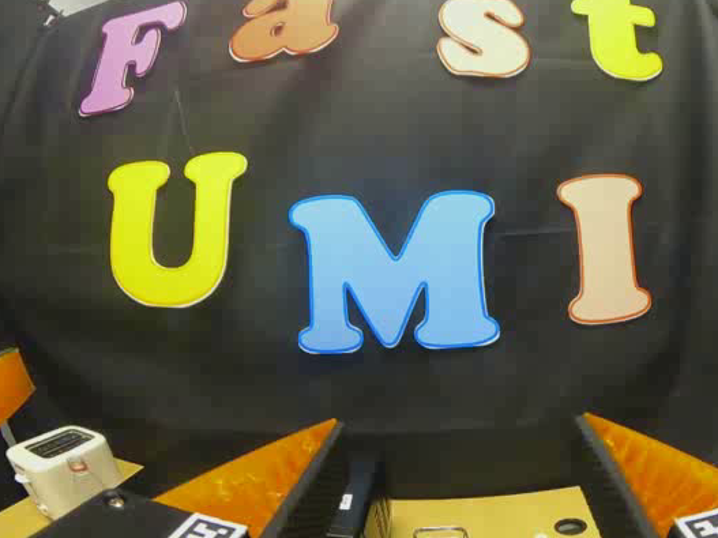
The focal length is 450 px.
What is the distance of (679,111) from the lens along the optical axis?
665 mm

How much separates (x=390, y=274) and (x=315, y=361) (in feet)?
0.704

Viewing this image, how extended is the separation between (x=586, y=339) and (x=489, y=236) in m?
0.268

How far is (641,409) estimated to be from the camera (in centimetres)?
64.3

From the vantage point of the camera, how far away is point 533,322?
27.24 inches

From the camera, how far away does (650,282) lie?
65.7cm

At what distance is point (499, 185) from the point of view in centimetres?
71.7

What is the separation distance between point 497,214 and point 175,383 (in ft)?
2.295

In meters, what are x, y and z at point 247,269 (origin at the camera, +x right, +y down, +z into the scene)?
(-0.201, 0.002, 0.769)

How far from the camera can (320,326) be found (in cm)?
74.3

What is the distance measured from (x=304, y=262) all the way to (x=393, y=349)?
22.4 cm

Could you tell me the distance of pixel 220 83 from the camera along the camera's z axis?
805 mm

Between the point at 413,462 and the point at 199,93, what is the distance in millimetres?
903

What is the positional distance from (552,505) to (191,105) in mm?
1094

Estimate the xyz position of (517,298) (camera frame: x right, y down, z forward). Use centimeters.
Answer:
(26.2, 6.0, 69.9)

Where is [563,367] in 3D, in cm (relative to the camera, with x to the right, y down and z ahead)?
(34.1, 19.8, 67.6)

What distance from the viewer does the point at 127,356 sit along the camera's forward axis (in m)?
0.789

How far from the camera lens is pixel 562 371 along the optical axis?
0.676 m
